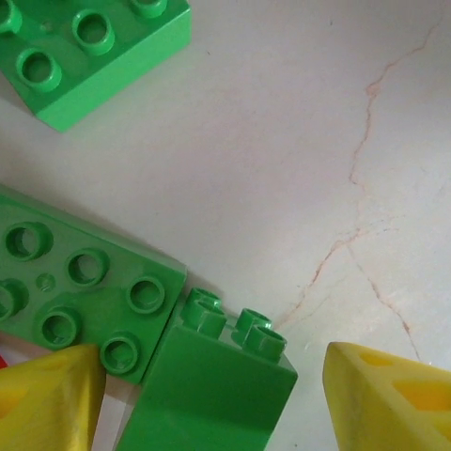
Q: If the image were wrongly displayed as its mirror image, which way would one look from the small green lego @ 220,380 to find the studded green brick @ 5,258, right or left?
A: right
Q: If the picture were gradually cropped from its right side, which of the small green lego @ 220,380 or the studded green brick @ 5,258 would survive longer?
A: the studded green brick
Q: Taking image rows numbered from the top, is the row of the studded green brick @ 5,258 minus the row of the small green lego @ 220,380 negative or positive?
A: negative
Q: In OpenGL-style texture coordinates with v = 0 at the bottom of the image, which has the greater v, the small green lego @ 220,380 or the studded green brick @ 5,258?
A: the studded green brick
